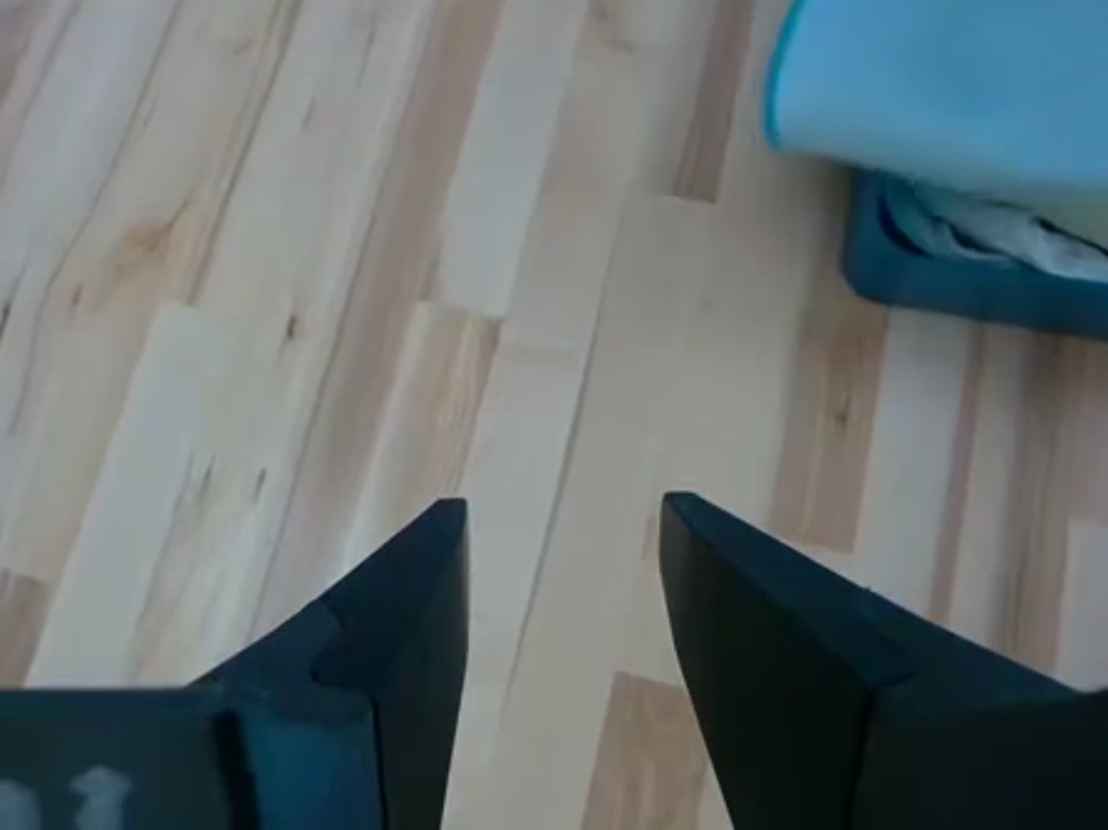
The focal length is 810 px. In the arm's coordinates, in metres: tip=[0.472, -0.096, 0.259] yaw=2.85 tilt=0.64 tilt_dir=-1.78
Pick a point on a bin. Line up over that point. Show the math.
Bin: at (1039, 305)
Spot straight below the gripper: (550, 601)
Gap right in the image: about 0.211 m
Gap up in the image: about 0.118 m
Image right, in the arm's axes = (cos(yaw), sin(yaw)) = (cos(2.85), sin(2.85)) = (-0.958, 0.287)
Image up, in the arm's axes = (-sin(yaw), cos(yaw)) = (-0.287, -0.958)
Move = gap right * image right + gap up * image up = 0.211 * (-0.958, 0.287) + 0.118 * (-0.287, -0.958) = (-0.236, -0.052) m
New position = tip + move = (0.472, -0.096) + (-0.236, -0.052) = (0.236, -0.148) m
Distance to move = sqrt((-0.236)^2 + (-0.052)^2) = 0.242 m
Already lined up (within 0.02 m)? 0.242 >= 0.02, so no
